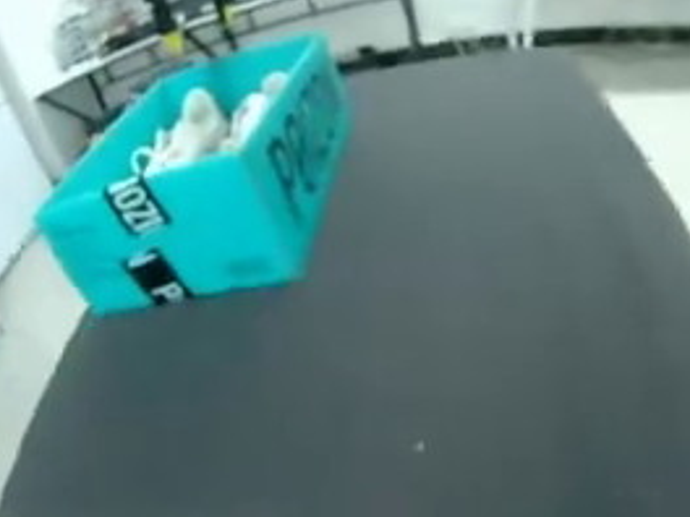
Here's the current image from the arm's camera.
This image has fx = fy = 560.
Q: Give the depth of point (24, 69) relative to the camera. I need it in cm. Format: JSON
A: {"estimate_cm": 300.7}
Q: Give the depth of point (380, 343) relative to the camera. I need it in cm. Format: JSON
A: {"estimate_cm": 46.9}
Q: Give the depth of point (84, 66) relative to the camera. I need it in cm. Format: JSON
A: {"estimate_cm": 302.9}
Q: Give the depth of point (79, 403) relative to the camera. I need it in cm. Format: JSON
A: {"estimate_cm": 52.8}
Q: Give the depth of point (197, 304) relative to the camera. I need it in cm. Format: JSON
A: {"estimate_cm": 59.5}
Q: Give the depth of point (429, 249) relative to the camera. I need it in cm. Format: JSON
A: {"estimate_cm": 55.3}
